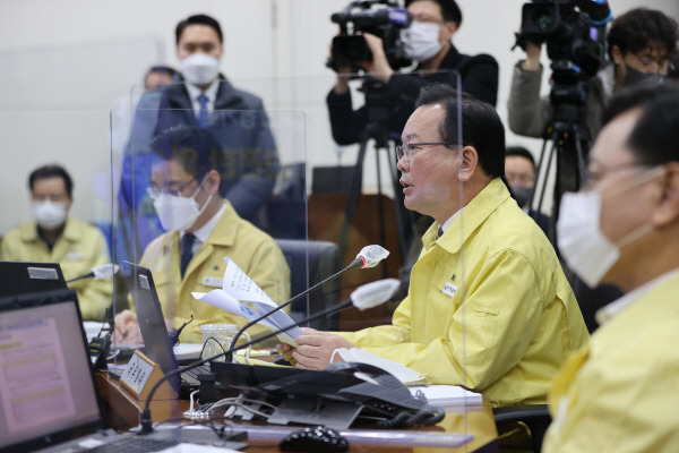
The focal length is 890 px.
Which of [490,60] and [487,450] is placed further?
[490,60]

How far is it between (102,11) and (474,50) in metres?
2.35

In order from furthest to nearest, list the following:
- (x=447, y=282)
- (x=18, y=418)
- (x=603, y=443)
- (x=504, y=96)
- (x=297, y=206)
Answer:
(x=504, y=96) > (x=297, y=206) > (x=447, y=282) > (x=18, y=418) > (x=603, y=443)

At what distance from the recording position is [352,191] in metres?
2.99

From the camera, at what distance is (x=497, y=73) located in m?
3.09

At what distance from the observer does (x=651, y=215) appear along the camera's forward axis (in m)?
1.16

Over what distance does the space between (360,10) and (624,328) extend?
235 centimetres

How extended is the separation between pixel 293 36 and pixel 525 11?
250 cm

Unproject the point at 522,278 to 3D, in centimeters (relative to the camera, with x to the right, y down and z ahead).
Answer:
(38, 11, 185)

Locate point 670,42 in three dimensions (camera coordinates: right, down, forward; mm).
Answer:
(1147, -637, 3068)

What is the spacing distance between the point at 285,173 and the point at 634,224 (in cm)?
197

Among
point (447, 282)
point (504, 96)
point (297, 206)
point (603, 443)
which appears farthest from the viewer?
point (504, 96)

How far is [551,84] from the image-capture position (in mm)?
3168

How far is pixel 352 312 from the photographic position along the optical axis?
2023mm

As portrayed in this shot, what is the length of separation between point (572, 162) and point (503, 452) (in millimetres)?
1550

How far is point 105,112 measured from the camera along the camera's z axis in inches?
184

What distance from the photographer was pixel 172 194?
9.01 feet

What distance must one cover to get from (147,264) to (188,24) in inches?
65.7

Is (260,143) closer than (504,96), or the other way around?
(260,143)

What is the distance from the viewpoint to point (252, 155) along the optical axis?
3008mm

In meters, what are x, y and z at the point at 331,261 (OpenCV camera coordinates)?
(-0.02, 0.10, 2.47)

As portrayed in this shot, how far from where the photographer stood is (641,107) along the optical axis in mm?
1203

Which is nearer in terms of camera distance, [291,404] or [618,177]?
[618,177]
